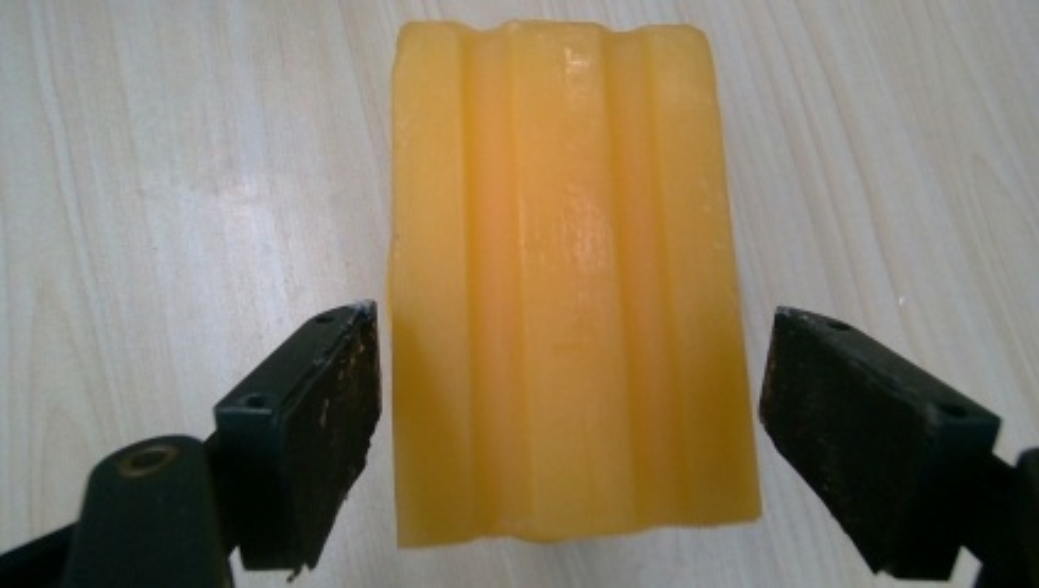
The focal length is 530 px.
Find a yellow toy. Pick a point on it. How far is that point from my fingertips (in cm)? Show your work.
Where the fingertips would meet: pixel (560, 334), depth ≈ 11.2 cm
Yellow toy: pixel (569, 282), depth ≈ 10.7 cm
Forward = object depth - fingertip depth = 10.7 - 11.2 = -0.5 cm
Right of the fingertips ≈ 0.2 cm
Down from the fingertips ≈ -1.1 cm
Straight-line distance = √(forward² + right² + down²) = √((-0.5)² + 0.2² + (-1.1)²) = 1.2 cm
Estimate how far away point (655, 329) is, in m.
0.11
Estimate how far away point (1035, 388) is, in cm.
20.3
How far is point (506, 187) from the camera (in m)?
0.11
